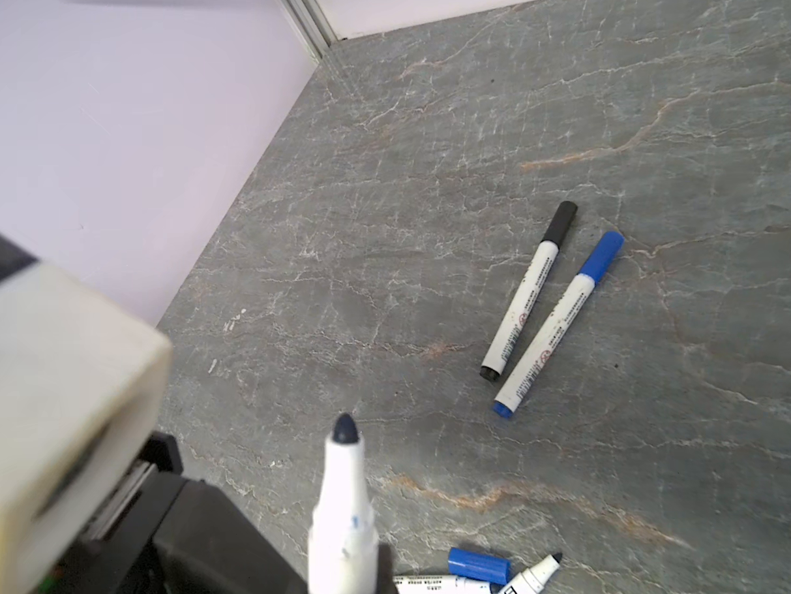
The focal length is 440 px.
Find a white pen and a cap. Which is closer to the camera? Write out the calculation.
White pen: at (593, 270), depth ≈ 29.2 cm
Cap: at (467, 564), depth ≈ 26.1 cm
Compare the depths: 26.1 < 29.2
Closer to the camera: cap
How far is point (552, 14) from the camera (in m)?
0.426
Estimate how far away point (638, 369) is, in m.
0.264
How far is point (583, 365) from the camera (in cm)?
28.2
